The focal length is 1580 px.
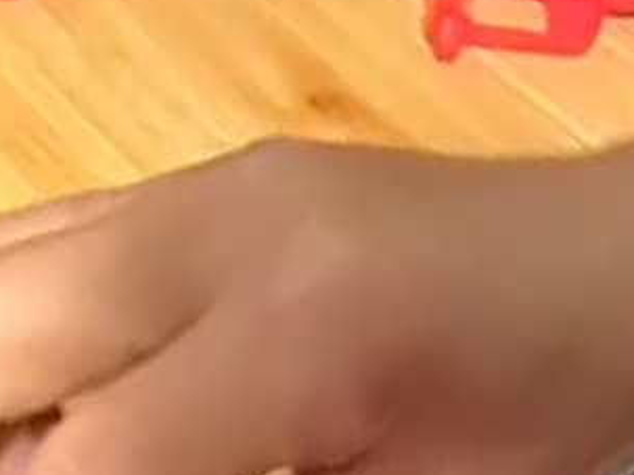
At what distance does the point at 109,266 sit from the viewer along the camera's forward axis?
0.690 feet

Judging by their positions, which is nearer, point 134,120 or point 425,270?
point 425,270

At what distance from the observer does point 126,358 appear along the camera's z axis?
211 millimetres

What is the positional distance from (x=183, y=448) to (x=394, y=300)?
0.03 m

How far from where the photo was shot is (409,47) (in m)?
0.54

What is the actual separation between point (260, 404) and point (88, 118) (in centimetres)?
33.1

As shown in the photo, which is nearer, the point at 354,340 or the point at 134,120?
the point at 354,340

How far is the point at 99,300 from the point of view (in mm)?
209

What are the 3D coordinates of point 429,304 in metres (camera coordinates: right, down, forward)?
(0.014, 0.008, 0.200)

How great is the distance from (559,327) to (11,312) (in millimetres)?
74

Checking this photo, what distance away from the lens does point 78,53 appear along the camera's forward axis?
1.747 ft

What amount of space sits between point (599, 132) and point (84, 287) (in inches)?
13.39

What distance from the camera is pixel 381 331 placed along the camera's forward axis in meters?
0.20

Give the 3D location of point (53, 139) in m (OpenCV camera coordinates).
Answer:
(-0.085, -0.032, 0.505)

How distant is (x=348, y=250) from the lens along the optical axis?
0.650ft

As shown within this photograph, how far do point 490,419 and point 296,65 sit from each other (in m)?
0.33

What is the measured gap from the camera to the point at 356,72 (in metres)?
0.54

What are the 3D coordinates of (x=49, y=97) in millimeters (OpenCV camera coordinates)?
(-88, -46, 518)

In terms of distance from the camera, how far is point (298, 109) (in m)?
0.52

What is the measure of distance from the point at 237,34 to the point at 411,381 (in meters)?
0.35
